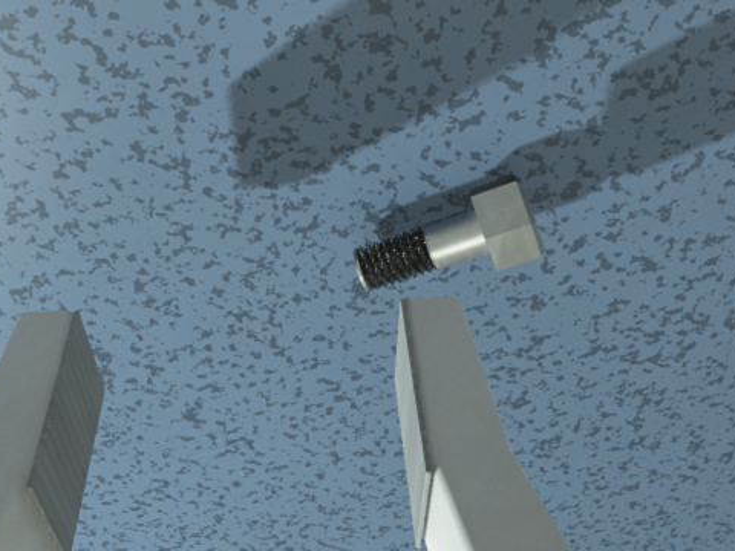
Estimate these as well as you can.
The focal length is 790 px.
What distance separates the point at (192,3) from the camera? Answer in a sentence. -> The distance between the lens and the point at (192,3) is 10.4 cm.
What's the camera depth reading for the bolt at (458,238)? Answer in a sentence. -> The distance between the lens and the bolt at (458,238) is 12.3 cm.
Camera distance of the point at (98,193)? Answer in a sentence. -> The point at (98,193) sits 12.3 cm from the camera.
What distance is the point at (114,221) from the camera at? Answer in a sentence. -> The distance from the camera to the point at (114,221) is 12.7 cm.
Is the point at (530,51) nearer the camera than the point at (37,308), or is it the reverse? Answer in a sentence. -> Of the two, the point at (530,51) and the point at (37,308), the one nearest the camera is the point at (530,51).
